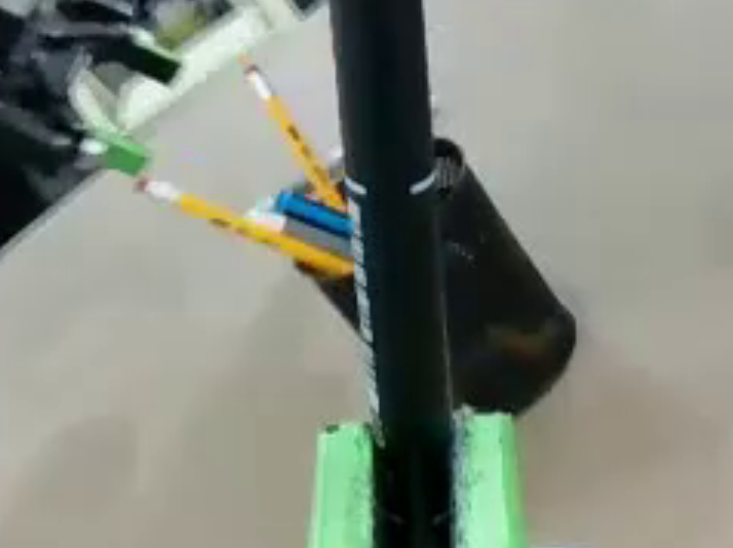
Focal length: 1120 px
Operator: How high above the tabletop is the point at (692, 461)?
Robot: 0.0 cm
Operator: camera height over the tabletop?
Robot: 29.7 cm
